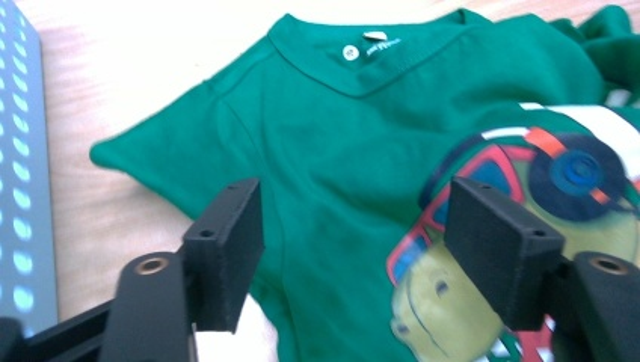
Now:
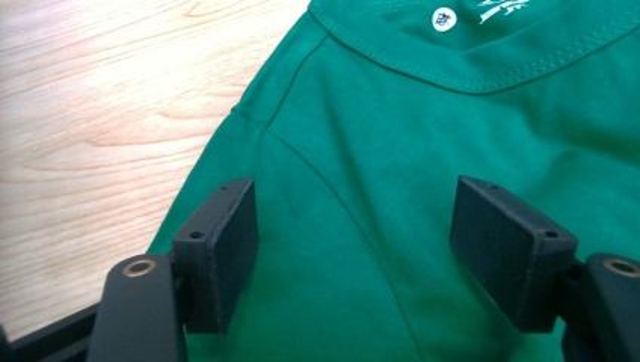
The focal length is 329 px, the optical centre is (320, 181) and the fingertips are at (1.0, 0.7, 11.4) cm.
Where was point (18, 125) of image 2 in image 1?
[71, 137]
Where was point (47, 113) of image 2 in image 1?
[90, 130]
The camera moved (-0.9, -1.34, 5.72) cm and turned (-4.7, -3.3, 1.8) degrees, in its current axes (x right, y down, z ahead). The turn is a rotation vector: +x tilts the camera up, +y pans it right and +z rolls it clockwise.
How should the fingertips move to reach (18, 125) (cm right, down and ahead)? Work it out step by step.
In image 1: (71, 137)
Lens distortion: small
Without the rotation = (71, 137) rotated by (4.7, 3.3, -1.8) degrees = (95, 119)
Shift in x = 95 - 18 = 77 px
Pixels from centre = 95 - 320 = -225 px
Depth = (focal length · move right - pixels from centre · move ahead) / shift = (329 · (-0.9) - (-225) · 5.72) / 77 = (-296.1 - (-1287)) / 77 = 990.9 / 77 = 12.9 cm
Right of the camera ≈ -12.0 cm
Down from the camera ≈ -2.2 cm
Offset = (right, down, depth) - fingertips = (-12.0, -2.2, 12.9) - (1.0, 0.7, 11.4) = (-13.0, -2.9, 1.5) cm
Between the fingers? no
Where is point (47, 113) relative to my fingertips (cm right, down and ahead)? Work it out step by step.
In image 1: (90, 130)
Lens distortion: small
Without the rotation = (90, 130) rotated by (4.7, 3.3, -1.8) degrees = (112, 111)
Shift in x = 112 - 47 = 65 px
Pixels from centre = 112 - 320 = -208 px
Depth = (focal length · move right - pixels from centre · move ahead) / shift = (329 · (-0.9) - (-208) · 5.72) / 65 = (-296.1 - (-1189.76)) / 65 = 893.66 / 65 = 13.7 cm
Right of the camera ≈ -11.5 cm
Down from the camera ≈ -2.9 cm
Offset = (right, down, depth) - fingertips = (-11.5, -2.9, 13.7) - (1.0, 0.7, 11.4) = (-12.5, -3.6, 2.3) cm
Between the fingers? no
